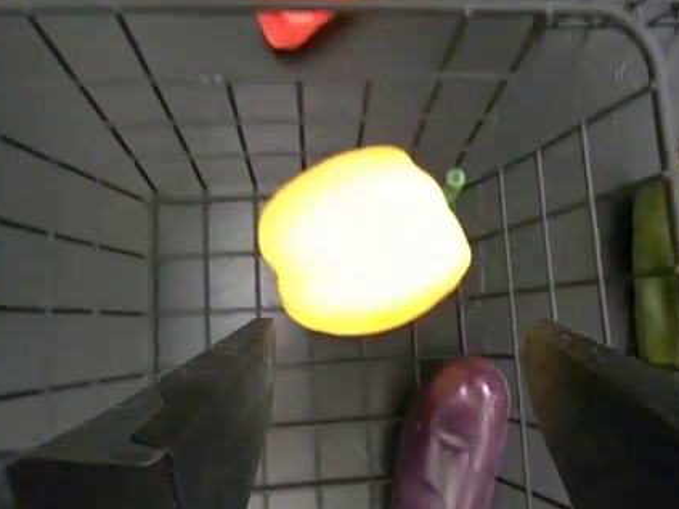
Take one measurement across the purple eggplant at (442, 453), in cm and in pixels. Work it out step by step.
Actual size ≈ 4.4 cm
Endpoints: (398, 446), (499, 464)
Size in pixels = √((499 − 398)² + (464 − 446)²) = 103 px
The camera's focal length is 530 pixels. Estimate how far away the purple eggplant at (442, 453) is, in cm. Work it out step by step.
Distance from the camera = focal length × actual size / size in pixels = 530 × 4.4 / 103 = 22.6 cm
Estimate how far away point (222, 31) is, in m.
0.278
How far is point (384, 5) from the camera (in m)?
0.150
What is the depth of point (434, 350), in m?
0.264
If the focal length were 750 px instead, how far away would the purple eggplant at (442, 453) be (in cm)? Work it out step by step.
Distance from the camera = focal length × actual size / size in pixels = 750 × 4.4 / 103 = 32.0 cm
